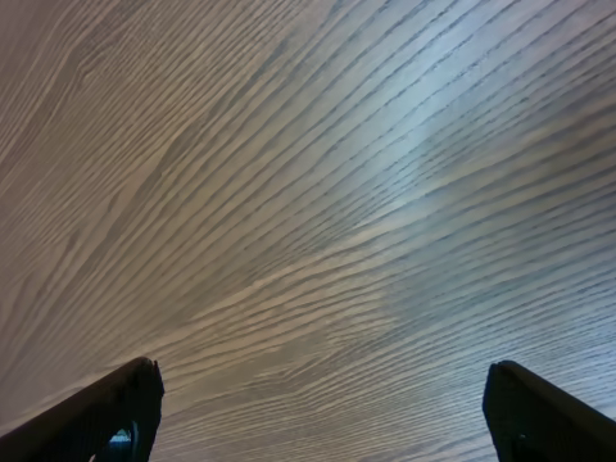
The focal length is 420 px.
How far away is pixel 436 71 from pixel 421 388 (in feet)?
0.67

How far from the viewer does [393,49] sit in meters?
0.23

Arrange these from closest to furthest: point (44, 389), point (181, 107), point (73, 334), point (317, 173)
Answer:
1. point (317, 173)
2. point (181, 107)
3. point (73, 334)
4. point (44, 389)

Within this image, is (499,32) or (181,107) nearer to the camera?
(499,32)

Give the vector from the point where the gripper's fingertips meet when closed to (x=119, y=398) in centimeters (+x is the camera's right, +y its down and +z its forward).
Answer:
(-3.8, -0.3, -1.7)

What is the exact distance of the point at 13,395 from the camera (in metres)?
0.53

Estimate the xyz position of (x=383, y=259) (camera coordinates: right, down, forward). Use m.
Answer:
(0.049, 0.019, 0.267)

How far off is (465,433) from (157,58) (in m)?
0.33

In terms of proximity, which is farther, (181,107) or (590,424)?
(181,107)

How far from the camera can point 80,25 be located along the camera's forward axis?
30.8 cm

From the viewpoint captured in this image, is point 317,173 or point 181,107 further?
point 181,107

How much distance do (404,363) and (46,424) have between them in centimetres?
25.2

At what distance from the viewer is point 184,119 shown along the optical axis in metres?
0.30

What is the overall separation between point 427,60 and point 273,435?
316 mm

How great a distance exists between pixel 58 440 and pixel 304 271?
0.772 ft

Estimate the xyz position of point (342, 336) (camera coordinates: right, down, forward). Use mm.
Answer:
(25, 76, 298)

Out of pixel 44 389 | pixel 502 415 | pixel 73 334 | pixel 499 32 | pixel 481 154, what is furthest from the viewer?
pixel 44 389

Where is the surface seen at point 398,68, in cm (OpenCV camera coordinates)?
(5.0, -9.0, 22.7)

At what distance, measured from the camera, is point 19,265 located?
1.422 feet

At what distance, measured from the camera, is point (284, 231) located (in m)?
0.29

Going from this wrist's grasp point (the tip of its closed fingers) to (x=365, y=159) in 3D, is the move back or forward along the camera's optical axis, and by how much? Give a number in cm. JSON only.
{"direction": "forward", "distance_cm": 15.7}

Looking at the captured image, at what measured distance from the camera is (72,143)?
0.35 m

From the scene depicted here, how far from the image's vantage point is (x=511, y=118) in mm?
212

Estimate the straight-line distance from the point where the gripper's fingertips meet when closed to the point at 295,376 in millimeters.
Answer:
247

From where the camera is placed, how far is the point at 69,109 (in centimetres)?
33.8

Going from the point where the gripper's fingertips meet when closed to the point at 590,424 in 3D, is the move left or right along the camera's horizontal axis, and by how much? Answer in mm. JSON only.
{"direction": "right", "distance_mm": 40}

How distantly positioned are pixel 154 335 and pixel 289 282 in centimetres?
15.9
